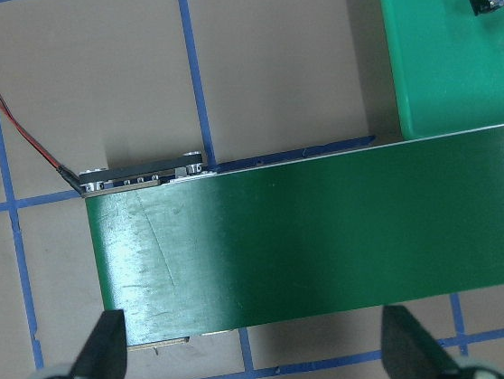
Is 0.2m more than the distance from the fingertips to the green tray at column 446, row 51? Answer in JSON.
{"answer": false}

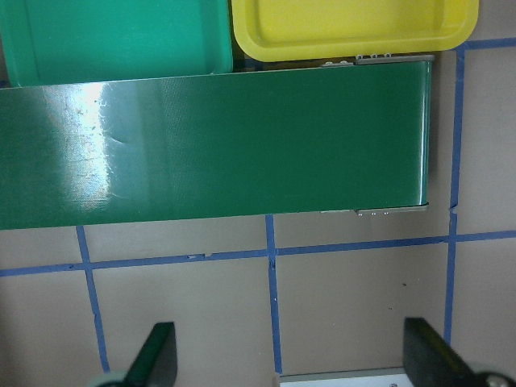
Is 0.6m more than the distance from the fingertips to the yellow tray at column 275, row 30? Answer in JSON.
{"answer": true}

